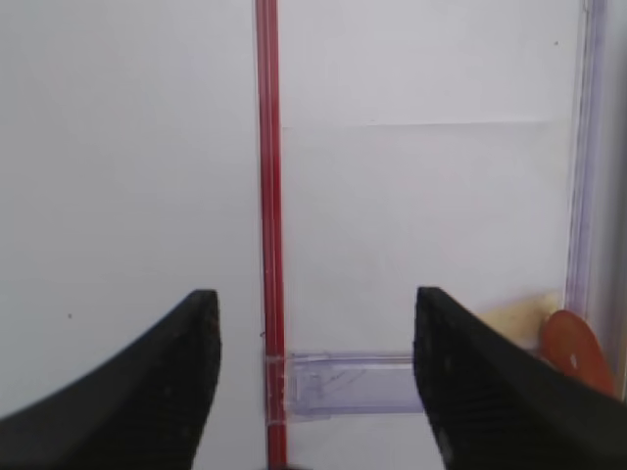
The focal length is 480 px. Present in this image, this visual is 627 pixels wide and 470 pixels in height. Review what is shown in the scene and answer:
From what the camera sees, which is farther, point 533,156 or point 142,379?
point 533,156

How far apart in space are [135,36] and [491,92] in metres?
0.181

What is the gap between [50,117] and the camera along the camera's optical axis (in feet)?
0.810

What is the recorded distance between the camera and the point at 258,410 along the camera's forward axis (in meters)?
0.278

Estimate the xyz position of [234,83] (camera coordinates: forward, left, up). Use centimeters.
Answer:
(24.4, 4.0, 6.5)

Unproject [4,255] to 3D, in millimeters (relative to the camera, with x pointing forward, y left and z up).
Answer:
(260, 167, -23)

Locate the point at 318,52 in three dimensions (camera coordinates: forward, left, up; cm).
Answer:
(24.1, -0.2, 8.0)

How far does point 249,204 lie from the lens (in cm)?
25.5

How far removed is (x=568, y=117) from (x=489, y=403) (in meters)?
0.216

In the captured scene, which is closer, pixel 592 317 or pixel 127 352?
pixel 127 352

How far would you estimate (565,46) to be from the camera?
0.792 ft

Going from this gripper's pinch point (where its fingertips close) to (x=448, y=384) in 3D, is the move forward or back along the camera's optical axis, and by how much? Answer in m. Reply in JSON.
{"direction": "back", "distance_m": 0.025}

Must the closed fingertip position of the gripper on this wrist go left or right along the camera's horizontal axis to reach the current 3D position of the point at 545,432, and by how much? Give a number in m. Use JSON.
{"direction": "right", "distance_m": 0.027}

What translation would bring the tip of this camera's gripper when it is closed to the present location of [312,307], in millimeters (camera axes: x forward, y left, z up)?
(145, 2, -25)

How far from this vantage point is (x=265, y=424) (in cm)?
27.9

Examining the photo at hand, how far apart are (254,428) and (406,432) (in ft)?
0.289

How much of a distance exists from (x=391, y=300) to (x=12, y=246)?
0.678ft

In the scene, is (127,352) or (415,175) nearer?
(127,352)

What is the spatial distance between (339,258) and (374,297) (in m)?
0.030

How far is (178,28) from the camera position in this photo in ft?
0.785

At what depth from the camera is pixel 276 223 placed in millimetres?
257

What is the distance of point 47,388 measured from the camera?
275 millimetres

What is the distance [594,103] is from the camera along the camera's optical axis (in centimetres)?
24.7

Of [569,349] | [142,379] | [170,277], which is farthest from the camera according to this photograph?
[170,277]

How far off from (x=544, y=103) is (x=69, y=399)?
247 millimetres

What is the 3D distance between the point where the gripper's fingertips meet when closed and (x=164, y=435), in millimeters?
49

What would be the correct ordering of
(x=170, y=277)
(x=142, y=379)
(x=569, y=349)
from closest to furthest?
(x=142, y=379) < (x=569, y=349) < (x=170, y=277)
